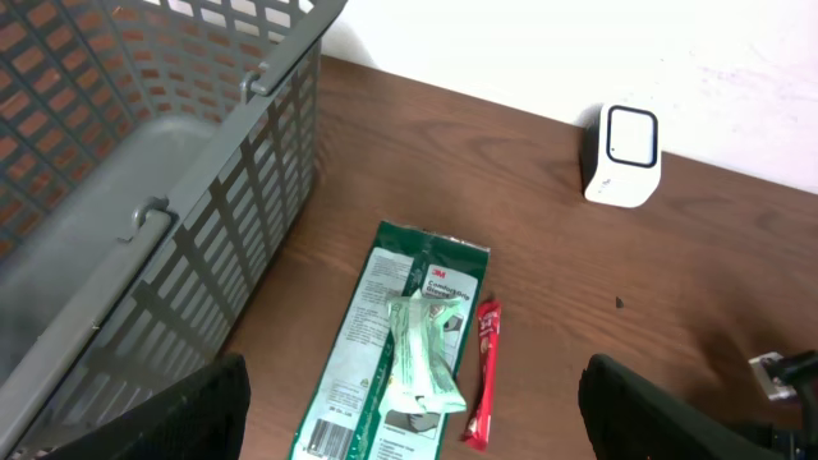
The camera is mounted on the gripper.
The pale green pouch at <422, 389> vs. the green plastic glove pack at <424, 267>: which is closer to the gripper fingertips?
Answer: The pale green pouch.
Hey, how would you shift the slim red sachet at <476, 436> so it ends up where the pale green pouch at <422, 389> is? Use the camera's left/right, up/down and forward/back. Use cm.
Answer: 5.2 cm left / 5.0 cm up / 1.0 cm back.
